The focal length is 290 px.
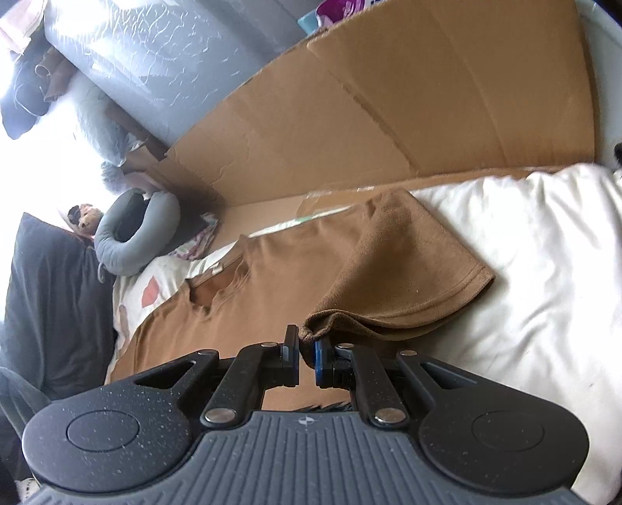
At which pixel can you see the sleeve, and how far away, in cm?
(408, 280), 20.7 cm

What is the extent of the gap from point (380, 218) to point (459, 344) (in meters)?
0.12

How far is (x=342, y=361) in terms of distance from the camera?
0.10 metres

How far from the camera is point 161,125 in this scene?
0.54 m

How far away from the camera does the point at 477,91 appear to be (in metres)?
0.18

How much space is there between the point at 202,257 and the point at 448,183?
1.788 feet

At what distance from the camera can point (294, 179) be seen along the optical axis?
1.561 ft

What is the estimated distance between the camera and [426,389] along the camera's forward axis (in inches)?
2.58

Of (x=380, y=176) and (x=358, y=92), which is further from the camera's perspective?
(x=380, y=176)

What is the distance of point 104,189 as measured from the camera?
684mm

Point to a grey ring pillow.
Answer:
(132,237)

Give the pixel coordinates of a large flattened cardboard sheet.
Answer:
(389, 117)

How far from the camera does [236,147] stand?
47.1 cm

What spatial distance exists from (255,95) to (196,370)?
36.4cm

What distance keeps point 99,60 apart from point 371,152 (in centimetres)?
60.6

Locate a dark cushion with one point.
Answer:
(51, 311)

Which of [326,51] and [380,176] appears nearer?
[326,51]

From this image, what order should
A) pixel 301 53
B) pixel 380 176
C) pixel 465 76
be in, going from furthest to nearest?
pixel 380 176
pixel 301 53
pixel 465 76

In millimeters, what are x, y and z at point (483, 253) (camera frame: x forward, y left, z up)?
(211, -147, 9)

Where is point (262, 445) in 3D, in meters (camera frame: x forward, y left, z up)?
(0.048, 0.009, -0.035)

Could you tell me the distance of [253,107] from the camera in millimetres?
358
